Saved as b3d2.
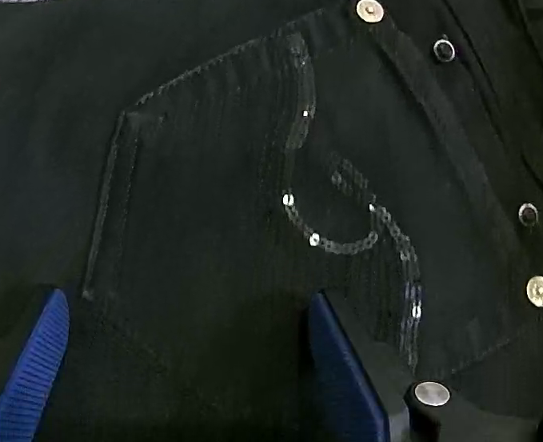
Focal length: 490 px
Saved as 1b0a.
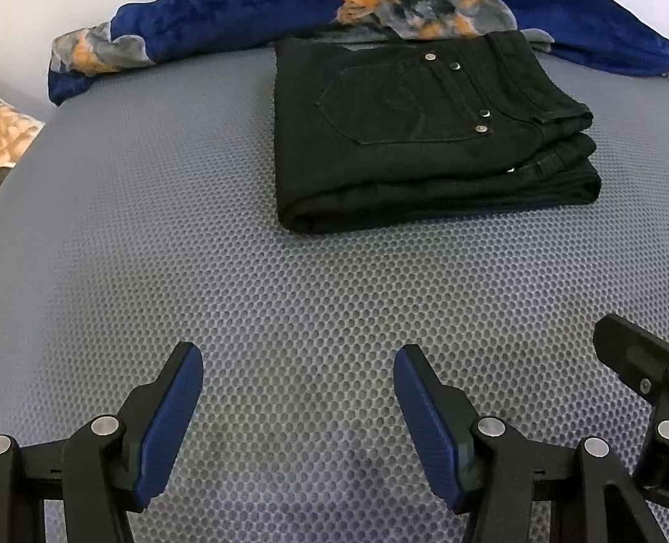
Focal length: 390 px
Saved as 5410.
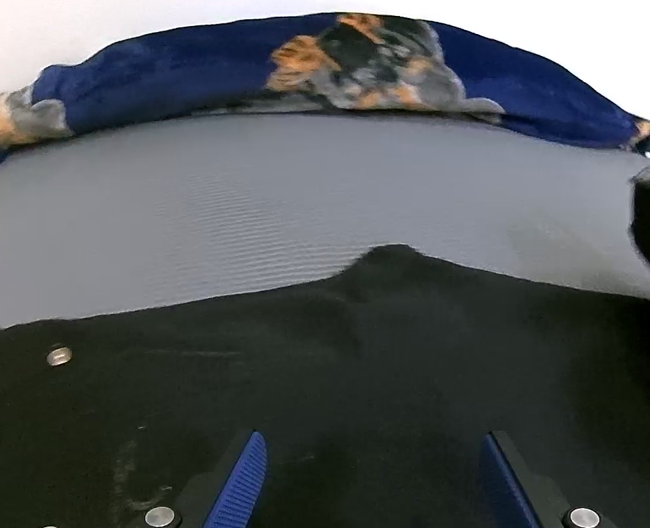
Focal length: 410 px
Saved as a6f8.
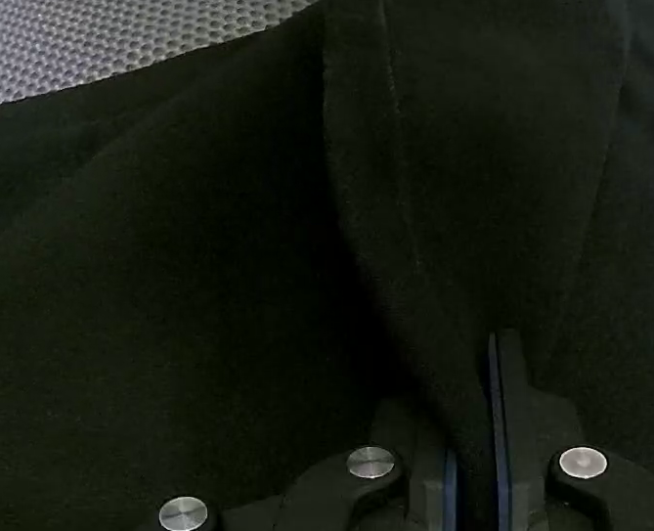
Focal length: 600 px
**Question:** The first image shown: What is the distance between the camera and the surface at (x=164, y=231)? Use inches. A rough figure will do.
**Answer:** 5 in

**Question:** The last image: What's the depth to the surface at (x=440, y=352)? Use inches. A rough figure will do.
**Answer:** 4 in

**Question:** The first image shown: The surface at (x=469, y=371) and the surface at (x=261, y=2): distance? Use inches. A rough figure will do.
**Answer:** 5 in

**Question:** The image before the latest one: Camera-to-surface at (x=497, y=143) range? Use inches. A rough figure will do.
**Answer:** 18 in

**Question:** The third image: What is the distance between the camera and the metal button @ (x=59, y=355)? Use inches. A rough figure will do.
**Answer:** 7 in

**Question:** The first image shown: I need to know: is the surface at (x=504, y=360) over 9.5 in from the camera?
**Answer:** No

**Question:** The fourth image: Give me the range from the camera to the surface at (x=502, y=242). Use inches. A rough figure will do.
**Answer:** 5 in

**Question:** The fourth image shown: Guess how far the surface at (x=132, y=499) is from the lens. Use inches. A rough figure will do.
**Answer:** 5 in

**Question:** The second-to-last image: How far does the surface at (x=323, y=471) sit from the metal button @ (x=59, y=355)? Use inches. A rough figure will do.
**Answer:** 6 in

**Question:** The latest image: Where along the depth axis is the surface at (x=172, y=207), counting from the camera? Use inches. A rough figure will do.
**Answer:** 6 in

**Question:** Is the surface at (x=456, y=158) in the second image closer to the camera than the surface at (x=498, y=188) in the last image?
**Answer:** No

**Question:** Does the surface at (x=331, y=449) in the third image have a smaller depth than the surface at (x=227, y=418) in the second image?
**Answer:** Yes

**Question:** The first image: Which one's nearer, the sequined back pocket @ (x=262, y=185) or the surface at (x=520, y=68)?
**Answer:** The sequined back pocket @ (x=262, y=185)

